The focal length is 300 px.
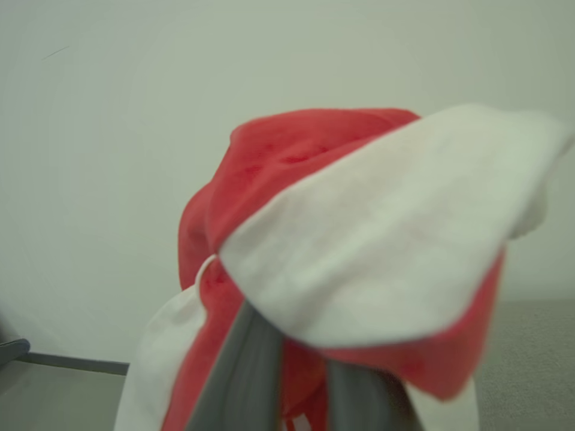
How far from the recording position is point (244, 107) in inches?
19.51

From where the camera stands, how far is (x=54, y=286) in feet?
2.65

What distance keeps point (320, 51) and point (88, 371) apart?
1079 millimetres

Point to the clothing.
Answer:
(362, 239)

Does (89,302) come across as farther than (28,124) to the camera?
Yes

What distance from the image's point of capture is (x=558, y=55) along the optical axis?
362 mm

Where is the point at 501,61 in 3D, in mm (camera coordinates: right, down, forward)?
(282, -204, 382)

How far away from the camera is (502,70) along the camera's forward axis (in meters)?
0.39

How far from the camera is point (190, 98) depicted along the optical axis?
1.686ft

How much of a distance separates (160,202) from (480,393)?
0.59 m

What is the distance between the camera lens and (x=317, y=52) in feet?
1.43

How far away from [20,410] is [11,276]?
0.37 metres

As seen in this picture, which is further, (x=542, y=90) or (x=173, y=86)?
(x=173, y=86)

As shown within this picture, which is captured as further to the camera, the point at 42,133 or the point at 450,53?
the point at 42,133

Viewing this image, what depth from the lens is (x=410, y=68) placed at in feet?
1.35

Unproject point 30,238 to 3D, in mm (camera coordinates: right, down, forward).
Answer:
(-659, 59, 757)

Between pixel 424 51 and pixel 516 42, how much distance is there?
11.2 cm

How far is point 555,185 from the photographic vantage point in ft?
1.37
